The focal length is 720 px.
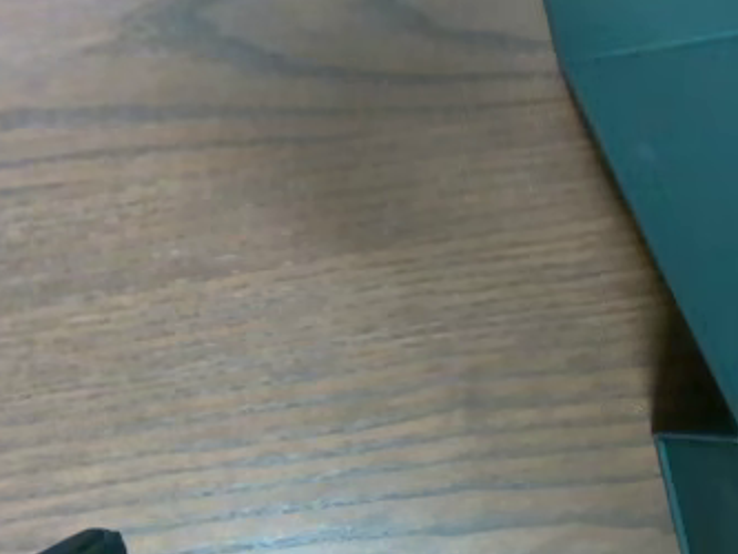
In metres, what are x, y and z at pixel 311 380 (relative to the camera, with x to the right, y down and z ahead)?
(-0.022, 0.042, 0.292)

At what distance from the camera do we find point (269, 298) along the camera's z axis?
299mm

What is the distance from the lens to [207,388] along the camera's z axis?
0.962 ft

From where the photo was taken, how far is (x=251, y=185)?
12.12 inches

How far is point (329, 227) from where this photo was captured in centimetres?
30.4

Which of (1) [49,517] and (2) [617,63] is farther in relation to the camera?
(2) [617,63]

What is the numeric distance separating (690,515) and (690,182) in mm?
129

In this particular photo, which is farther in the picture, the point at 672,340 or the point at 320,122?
the point at 320,122

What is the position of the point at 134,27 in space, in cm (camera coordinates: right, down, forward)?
(-9.7, -10.4, 32.2)

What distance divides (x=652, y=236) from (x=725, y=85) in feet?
0.305

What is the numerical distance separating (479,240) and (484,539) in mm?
122

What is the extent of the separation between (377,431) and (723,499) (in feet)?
0.433

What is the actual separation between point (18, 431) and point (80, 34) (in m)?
0.164

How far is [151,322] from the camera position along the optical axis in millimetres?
299

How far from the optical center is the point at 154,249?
304 millimetres

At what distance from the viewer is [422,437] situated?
0.286 meters

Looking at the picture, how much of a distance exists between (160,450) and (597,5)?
10.40 inches

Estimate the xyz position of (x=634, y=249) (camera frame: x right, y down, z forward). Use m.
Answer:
(0.114, -0.012, 0.298)

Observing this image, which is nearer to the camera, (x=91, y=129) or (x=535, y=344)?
(x=535, y=344)

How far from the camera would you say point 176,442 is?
290 mm

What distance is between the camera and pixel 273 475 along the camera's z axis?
0.286 meters
